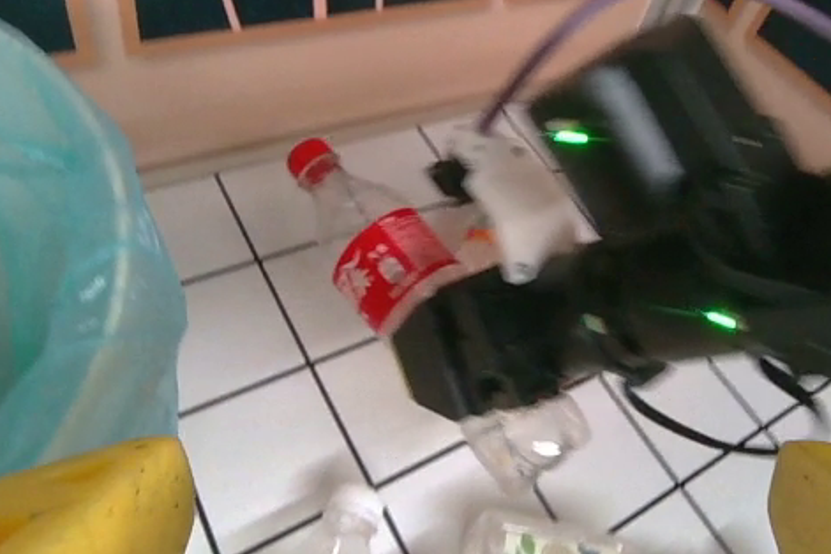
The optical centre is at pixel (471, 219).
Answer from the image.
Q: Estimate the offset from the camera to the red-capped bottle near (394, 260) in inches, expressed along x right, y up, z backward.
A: (-1.6, -0.9, -14.8)
